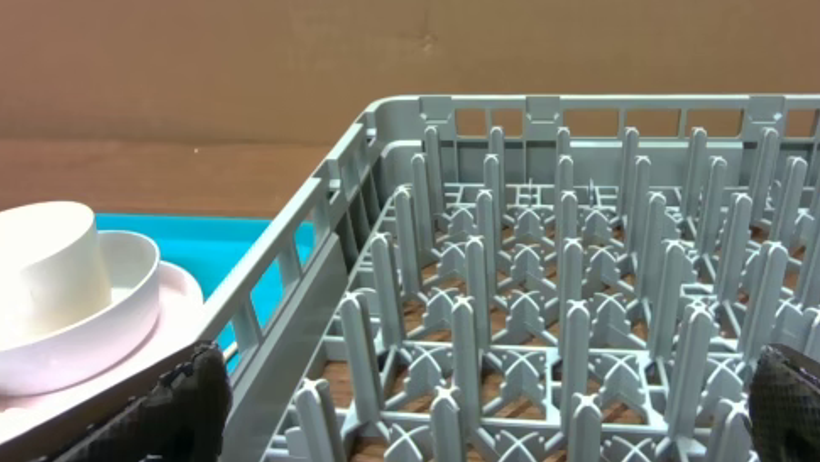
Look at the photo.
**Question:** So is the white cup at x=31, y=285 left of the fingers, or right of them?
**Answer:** Should be left.

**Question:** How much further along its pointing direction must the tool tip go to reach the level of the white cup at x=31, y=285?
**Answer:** 16.5 centimetres from the fingertips.

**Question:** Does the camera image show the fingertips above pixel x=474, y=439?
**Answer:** Yes.

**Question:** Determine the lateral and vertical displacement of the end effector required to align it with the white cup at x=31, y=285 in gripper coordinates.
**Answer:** Shift 24.4 centimetres to the left and 10.5 centimetres down.

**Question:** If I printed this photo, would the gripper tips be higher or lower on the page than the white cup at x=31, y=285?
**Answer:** In the photo, the gripper tips appear lower than the white cup at x=31, y=285.

